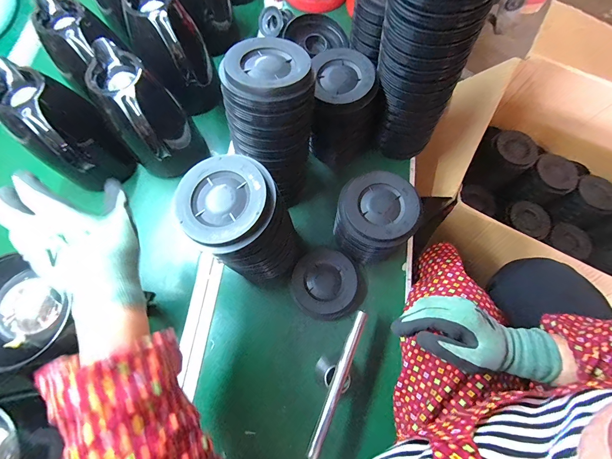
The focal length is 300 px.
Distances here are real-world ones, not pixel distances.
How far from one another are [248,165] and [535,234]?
2.906 feet

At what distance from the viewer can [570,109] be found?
780mm

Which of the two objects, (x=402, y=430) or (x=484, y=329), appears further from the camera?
(x=402, y=430)

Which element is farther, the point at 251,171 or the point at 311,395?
the point at 311,395

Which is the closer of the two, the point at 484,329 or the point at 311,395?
the point at 484,329

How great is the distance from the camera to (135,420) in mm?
250

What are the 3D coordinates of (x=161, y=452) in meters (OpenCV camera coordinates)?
(-0.119, 0.185, 0.245)

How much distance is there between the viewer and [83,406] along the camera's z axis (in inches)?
9.21

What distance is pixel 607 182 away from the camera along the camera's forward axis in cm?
84.3

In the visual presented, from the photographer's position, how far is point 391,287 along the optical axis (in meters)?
0.514

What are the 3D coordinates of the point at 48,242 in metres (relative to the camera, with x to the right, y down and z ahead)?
(-0.242, 0.012, 0.277)

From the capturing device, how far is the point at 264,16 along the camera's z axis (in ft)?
2.258

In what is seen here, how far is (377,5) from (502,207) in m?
0.722

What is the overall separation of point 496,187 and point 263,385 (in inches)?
32.58

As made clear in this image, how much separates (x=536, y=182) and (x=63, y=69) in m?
1.093

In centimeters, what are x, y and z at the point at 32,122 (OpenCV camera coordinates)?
(-36.8, -14.4, 39.8)

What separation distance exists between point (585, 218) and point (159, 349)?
1069 mm

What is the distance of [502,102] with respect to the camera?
847mm

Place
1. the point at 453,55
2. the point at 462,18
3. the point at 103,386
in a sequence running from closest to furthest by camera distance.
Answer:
the point at 103,386 → the point at 462,18 → the point at 453,55

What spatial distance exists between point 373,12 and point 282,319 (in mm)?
517

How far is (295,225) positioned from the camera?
523 mm

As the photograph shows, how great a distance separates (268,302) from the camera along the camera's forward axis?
511 mm

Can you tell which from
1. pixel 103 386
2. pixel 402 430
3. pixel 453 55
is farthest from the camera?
pixel 402 430
